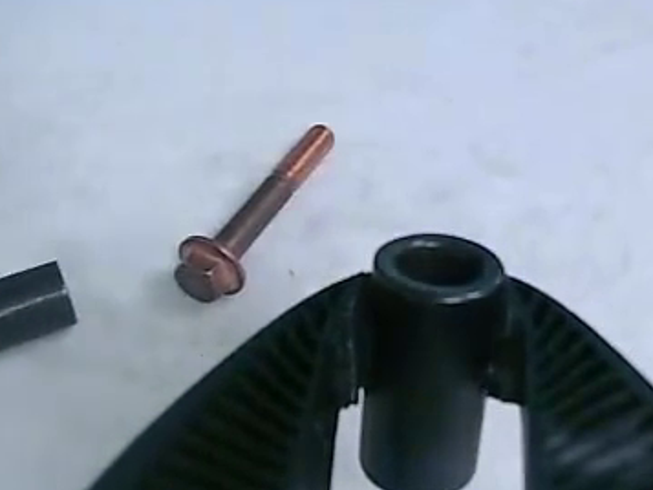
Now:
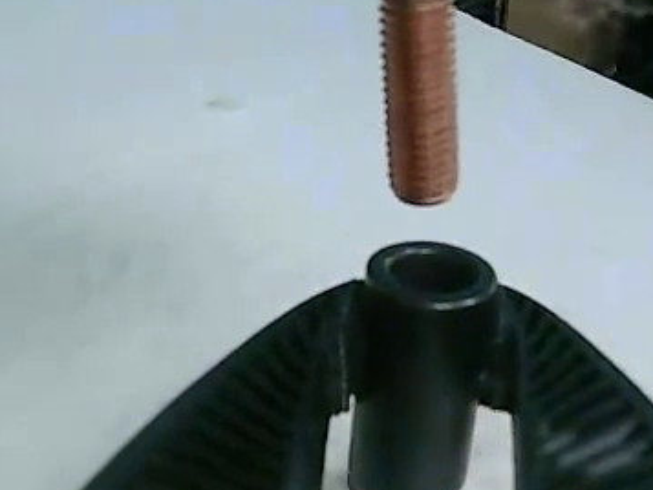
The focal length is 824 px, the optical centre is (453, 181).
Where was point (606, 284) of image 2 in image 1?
[441, 38]
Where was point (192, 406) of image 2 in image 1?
on the gripper
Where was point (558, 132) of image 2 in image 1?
out of view
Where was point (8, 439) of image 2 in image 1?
out of view
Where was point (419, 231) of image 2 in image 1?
[231, 10]
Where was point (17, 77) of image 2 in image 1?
out of view
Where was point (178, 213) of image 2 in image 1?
out of view
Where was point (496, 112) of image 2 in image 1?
out of view
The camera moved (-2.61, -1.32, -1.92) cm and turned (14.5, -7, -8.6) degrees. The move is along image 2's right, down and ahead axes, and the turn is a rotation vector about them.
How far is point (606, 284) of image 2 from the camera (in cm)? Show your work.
Match in image 1: (441, 38)
Lens distortion: small
Without the rotation = (441, 38) rotated by (-14.5, 7, 8.6) degrees = (548, 255)
Disparity in x = 548 - 606 = -58 px
Pixels from centre = 548 - 453 = 95 px
Depth = (focal length * move right - pixels from centre * move ahead) / disparity = (824 * (-2.61) - 95 * (-1.92)) / (-58) = (-2150.64 - (-182.4)) / (-58) = -1968.24 / (-58) = 33.9 cm
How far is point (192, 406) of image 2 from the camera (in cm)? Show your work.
Match in image 1: it moves with the camera, so can't triangulate
Depth by eye: about 9.8 cm
